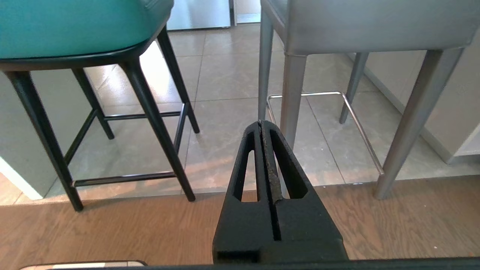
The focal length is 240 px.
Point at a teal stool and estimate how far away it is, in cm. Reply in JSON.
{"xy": [75, 35], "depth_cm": 45.3}
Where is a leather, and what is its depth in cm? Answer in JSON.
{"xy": [50, 28], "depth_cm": 43.7}
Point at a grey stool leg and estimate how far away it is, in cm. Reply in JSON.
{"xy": [440, 60], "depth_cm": 51.8}
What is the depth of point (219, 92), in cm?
138.2
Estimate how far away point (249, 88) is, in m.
1.406
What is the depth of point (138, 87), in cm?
59.9
